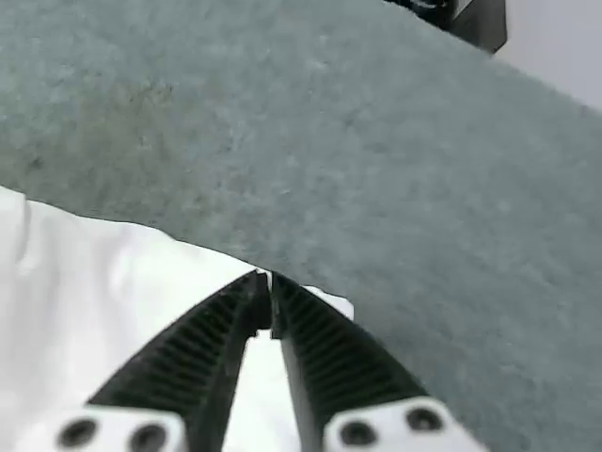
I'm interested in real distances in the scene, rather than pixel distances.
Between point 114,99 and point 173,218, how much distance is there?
0.304 ft

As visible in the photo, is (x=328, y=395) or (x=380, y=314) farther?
(x=380, y=314)

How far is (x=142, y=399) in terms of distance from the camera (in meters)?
0.081

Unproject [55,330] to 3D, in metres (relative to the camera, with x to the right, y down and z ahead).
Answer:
(-0.128, 0.059, 0.229)

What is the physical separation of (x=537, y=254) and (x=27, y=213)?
34.2 centimetres

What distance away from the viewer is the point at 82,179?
26.2cm

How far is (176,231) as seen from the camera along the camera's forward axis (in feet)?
0.865

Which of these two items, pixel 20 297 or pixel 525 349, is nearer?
pixel 20 297

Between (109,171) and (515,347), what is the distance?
0.290 meters

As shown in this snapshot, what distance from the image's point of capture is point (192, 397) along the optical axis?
8.3cm

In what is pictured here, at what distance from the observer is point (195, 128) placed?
0.291 m

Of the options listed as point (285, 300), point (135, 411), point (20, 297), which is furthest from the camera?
point (20, 297)

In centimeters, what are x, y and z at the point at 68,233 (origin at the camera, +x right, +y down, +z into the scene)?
(-13.1, 0.8, 24.8)

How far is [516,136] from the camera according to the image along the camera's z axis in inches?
13.89

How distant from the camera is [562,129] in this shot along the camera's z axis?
366 millimetres

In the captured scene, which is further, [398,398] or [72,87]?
[72,87]

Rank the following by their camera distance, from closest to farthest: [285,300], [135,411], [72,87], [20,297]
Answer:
1. [135,411]
2. [285,300]
3. [20,297]
4. [72,87]

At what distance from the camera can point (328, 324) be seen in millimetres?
107

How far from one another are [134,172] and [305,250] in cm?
11.9

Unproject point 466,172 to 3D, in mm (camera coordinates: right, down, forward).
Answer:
(131, -36, 329)

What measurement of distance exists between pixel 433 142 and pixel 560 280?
0.138m

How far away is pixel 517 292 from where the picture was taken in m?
0.306

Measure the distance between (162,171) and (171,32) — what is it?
11.2 centimetres
